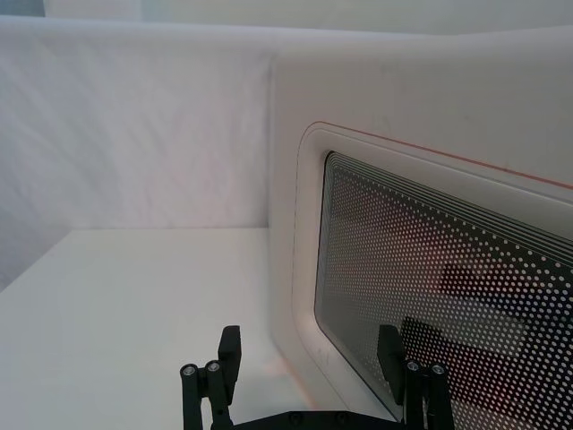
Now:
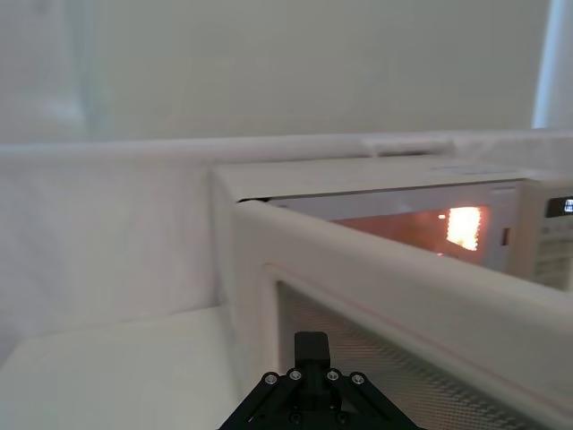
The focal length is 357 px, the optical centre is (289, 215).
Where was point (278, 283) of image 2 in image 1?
[327, 155]
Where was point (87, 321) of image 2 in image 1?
[133, 221]
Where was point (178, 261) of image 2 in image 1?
[228, 170]
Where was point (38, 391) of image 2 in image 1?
[74, 274]
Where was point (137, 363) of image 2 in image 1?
[172, 266]
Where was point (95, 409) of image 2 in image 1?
[121, 301]
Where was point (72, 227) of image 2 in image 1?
[120, 116]
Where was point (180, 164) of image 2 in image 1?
[238, 54]
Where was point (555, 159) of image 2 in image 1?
out of view
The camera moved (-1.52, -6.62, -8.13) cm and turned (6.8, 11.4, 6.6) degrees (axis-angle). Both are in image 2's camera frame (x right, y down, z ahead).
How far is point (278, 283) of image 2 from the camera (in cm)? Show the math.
In image 1: (327, 155)
Lens distortion: small
Without the rotation = (327, 155) rotated by (-6.8, -11.4, -6.6) degrees = (251, 198)
Shift in y = 198 − 283 = -85 px
Pixels from centre = 198 − 215 = -17 px
Depth = (focal length × move down − pixels from centre × move ahead) ÷ shift = (357 × (-6.62) − (-17) × (-8.13)) ÷ (-85) = (-2363.34 − 138.21) ÷ (-85) = -2501.55 ÷ (-85) = 29.4 cm
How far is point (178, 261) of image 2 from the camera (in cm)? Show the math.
In image 1: (228, 170)
Lens distortion: small
Without the rotation = (228, 170) rotated by (-6.8, -11.4, -6.6) degrees = (149, 223)
Shift in y = 223 − 261 = -38 px
Pixels from centre = 223 − 215 = 8 px
Depth = (focal length × move down − pixels from centre × move ahead) ÷ shift = (357 × (-6.62) − 8 × (-8.13)) ÷ (-38) = (-2363.34 − (-65.04)) ÷ (-38) = -2298.3 ÷ (-38) = 60.5 cm
